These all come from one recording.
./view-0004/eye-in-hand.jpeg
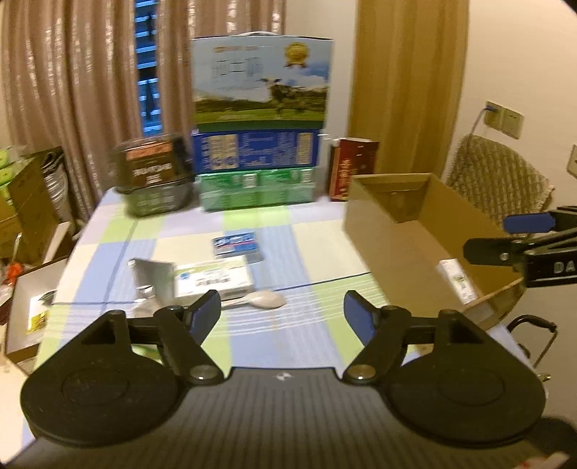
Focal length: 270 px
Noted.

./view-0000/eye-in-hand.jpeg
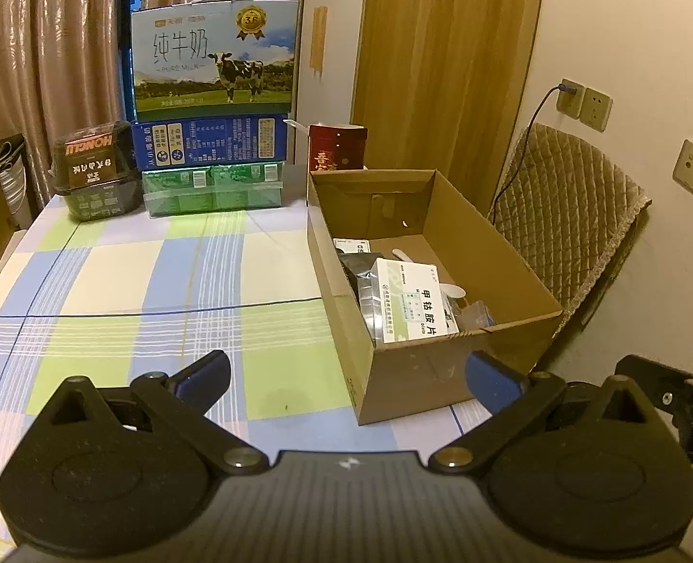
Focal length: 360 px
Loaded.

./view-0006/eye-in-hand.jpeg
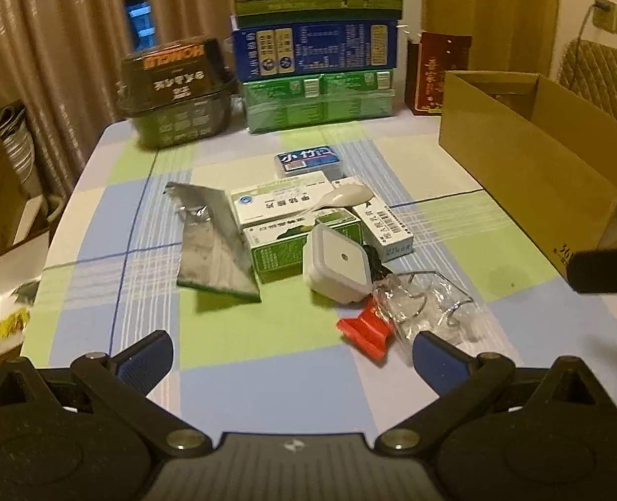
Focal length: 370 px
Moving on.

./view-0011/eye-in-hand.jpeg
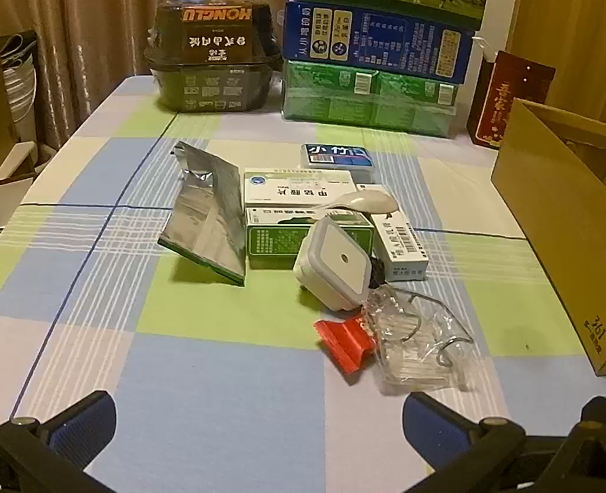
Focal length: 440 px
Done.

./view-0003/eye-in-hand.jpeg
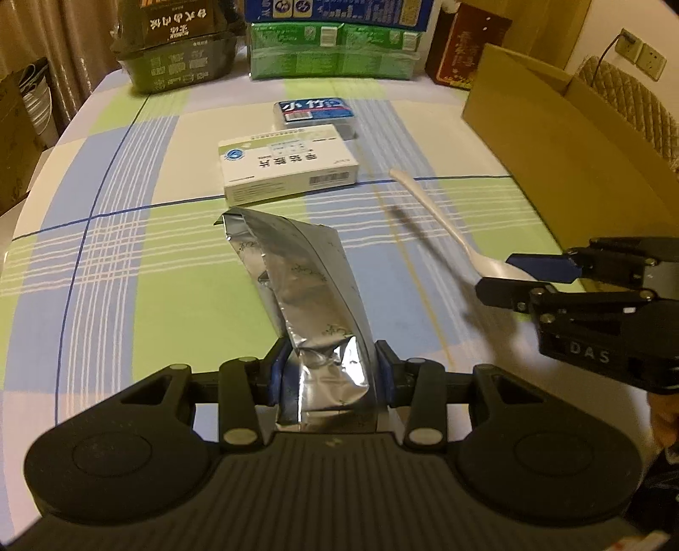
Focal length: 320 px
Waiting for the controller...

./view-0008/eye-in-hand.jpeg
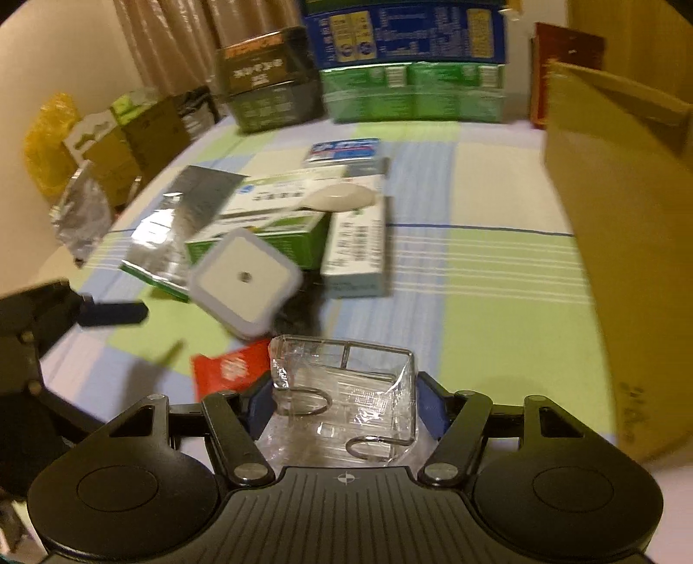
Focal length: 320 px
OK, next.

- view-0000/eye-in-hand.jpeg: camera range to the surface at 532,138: 78.1 centimetres
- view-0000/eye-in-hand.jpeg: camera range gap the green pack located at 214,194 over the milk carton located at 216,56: 15.5 centimetres
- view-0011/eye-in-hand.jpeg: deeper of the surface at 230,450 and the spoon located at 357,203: the spoon located at 357,203
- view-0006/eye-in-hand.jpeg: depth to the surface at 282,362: 29.5 centimetres
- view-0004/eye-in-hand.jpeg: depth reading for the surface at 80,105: 106.7 centimetres
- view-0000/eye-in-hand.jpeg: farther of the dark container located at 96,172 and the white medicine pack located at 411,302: the dark container
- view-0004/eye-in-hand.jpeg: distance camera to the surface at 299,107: 50.7 centimetres
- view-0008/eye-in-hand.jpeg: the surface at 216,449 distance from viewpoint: 6.3 centimetres
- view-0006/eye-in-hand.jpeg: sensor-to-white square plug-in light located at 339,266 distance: 31.6 centimetres
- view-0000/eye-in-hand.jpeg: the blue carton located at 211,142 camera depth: 55.1 centimetres
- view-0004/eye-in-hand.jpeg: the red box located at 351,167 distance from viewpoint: 59.5 centimetres
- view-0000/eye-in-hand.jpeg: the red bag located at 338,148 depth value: 58.6 centimetres
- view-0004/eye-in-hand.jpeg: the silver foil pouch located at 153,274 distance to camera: 37.9 centimetres
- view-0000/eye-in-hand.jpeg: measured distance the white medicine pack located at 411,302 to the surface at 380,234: 26.8 centimetres
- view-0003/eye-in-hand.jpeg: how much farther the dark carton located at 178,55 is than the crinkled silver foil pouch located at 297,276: 20.9 centimetres
